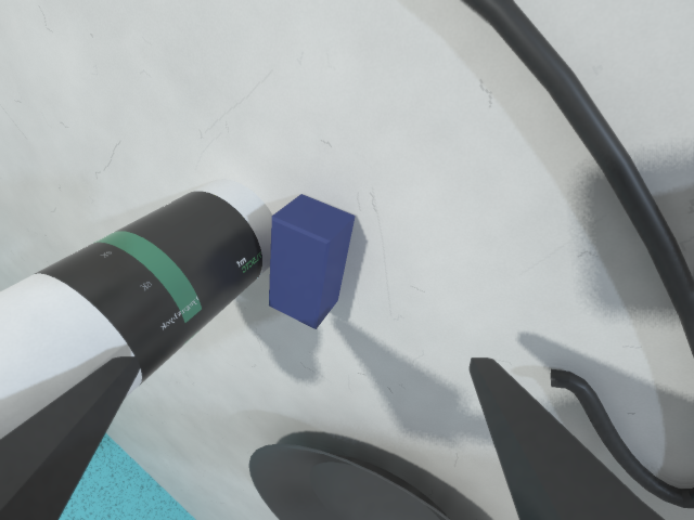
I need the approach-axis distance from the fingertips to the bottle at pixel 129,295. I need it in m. About 0.020 meters
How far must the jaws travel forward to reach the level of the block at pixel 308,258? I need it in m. About 0.048 meters
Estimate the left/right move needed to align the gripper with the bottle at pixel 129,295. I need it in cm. Left: 5.7 centimeters
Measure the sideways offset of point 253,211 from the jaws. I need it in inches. Left: 1.1 inches
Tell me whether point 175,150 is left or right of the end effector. Left
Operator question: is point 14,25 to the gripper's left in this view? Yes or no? Yes
